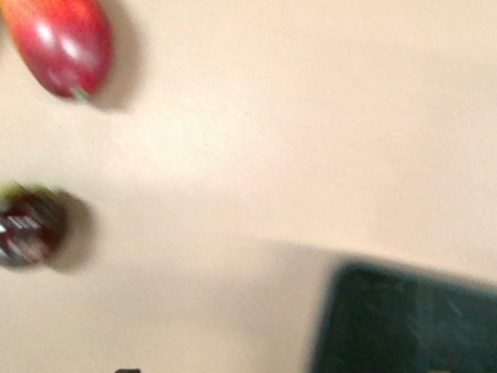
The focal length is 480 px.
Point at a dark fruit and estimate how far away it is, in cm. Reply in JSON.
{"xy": [19, 226], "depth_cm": 33.3}
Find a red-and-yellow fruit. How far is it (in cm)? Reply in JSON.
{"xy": [56, 13], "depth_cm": 31.8}
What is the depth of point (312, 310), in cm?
35.2
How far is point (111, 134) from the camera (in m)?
0.37
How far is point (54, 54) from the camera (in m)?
0.32
